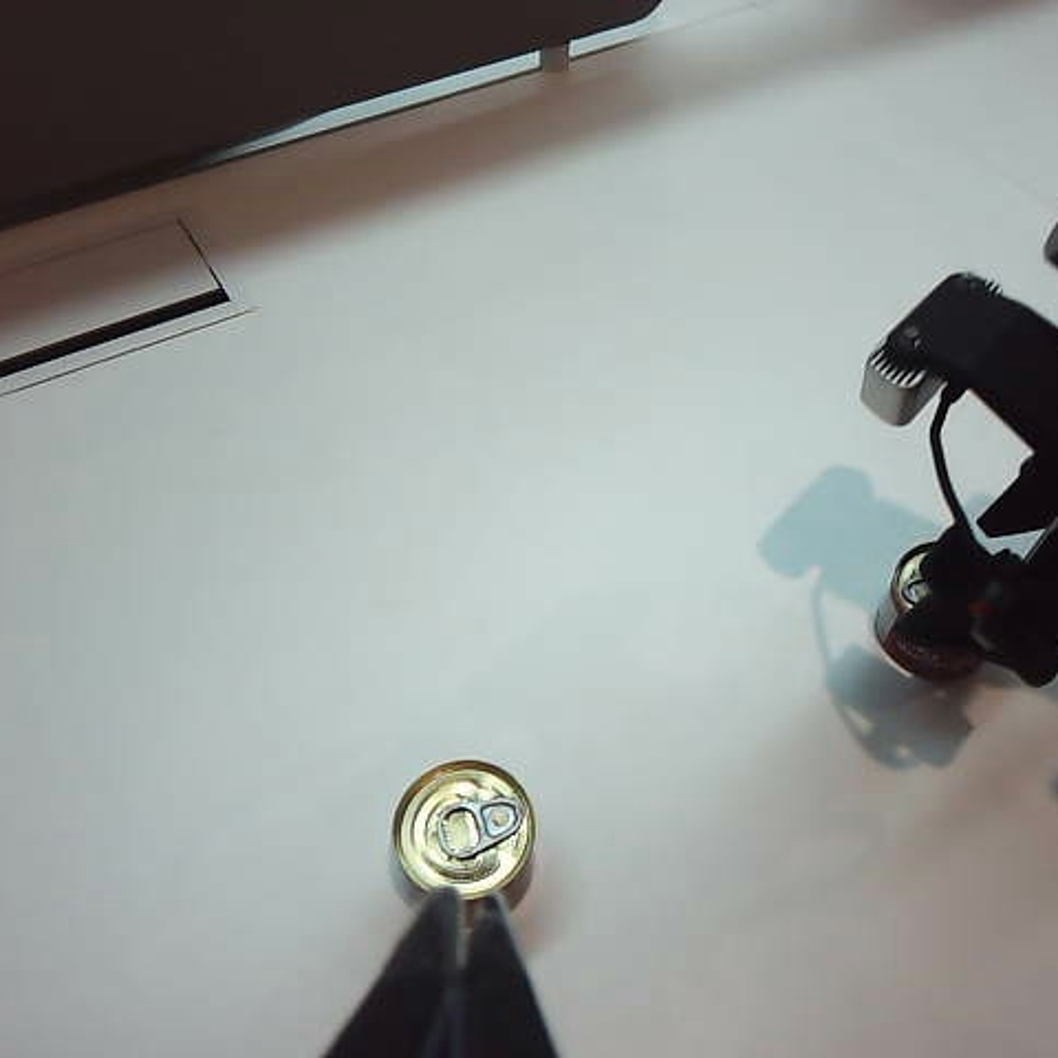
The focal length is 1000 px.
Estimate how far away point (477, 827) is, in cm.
34.8
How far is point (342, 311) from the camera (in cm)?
61.9
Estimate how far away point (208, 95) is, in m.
0.652
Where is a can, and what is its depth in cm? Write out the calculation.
Pixel: (463, 821)
Edges: (396, 818), (533, 838)
Size in pixels = sqrt((533 - 396)^2 + (838 - 818)^2) = 138 px
Real size: about 4.9 cm
Distance = focal length * real size / size in pixels = 1000 * 4.9 / 138 = 35.5 cm
